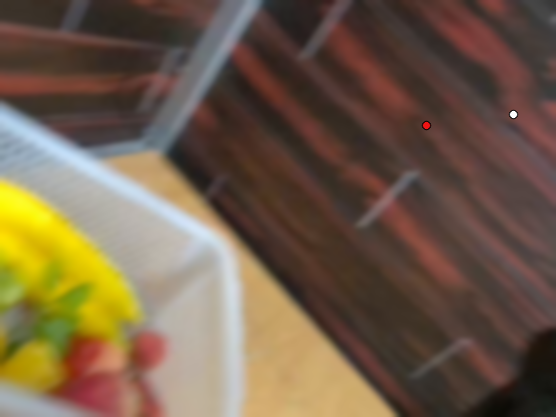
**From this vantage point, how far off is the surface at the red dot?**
Roughly 66 centimetres.

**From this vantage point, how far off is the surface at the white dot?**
Close to 62 centimetres.

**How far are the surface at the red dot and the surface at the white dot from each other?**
It comes to 10 centimetres.

